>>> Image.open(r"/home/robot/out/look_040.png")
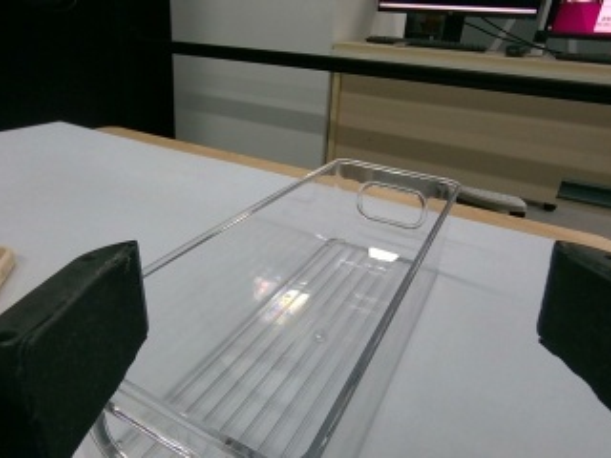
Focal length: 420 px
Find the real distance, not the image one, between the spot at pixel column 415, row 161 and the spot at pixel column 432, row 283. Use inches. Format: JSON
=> {"estimate_in": 50}
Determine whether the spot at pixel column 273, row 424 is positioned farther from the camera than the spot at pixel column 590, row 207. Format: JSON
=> {"estimate": false}
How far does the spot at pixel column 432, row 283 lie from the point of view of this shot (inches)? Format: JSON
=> {"estimate_in": 12}
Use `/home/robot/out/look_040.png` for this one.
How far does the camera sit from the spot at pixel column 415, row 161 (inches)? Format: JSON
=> {"estimate_in": 59}
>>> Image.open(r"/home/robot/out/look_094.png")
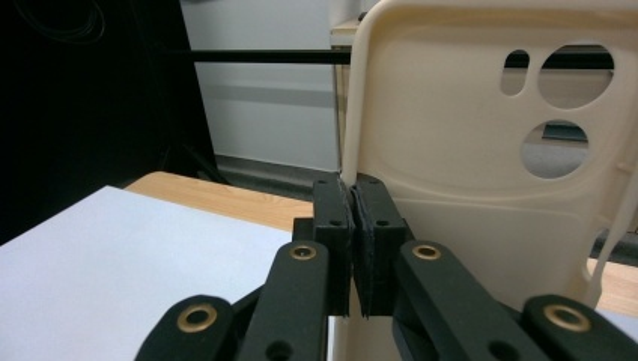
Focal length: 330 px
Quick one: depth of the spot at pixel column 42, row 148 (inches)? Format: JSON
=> {"estimate_in": 46}
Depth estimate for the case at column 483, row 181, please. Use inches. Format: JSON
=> {"estimate_in": 5}
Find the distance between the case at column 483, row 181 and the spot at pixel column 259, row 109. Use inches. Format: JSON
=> {"estimate_in": 63}
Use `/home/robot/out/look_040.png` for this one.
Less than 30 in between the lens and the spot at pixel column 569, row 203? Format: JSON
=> {"estimate": false}
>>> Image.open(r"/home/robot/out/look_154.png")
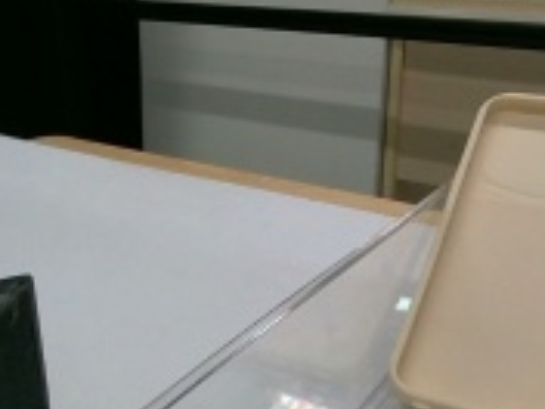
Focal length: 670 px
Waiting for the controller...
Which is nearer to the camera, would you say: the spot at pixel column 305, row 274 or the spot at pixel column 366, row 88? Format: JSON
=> {"estimate": "spot at pixel column 305, row 274"}
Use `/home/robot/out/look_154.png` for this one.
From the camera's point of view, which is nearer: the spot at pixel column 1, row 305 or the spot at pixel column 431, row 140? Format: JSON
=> {"estimate": "spot at pixel column 1, row 305"}
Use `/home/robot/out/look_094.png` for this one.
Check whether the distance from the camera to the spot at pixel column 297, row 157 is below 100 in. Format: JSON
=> {"estimate": true}
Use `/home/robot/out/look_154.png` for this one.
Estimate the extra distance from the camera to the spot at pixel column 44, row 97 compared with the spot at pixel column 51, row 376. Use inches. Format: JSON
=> {"estimate_in": 54}
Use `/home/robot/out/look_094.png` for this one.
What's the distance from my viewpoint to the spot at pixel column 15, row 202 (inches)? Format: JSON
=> {"estimate_in": 44}
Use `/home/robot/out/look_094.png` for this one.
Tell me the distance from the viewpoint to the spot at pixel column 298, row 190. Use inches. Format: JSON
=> {"estimate_in": 66}
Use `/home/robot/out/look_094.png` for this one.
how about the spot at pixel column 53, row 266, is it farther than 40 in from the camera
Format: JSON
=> {"estimate": false}
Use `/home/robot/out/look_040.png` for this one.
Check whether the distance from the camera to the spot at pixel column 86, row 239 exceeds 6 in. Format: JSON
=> {"estimate": true}
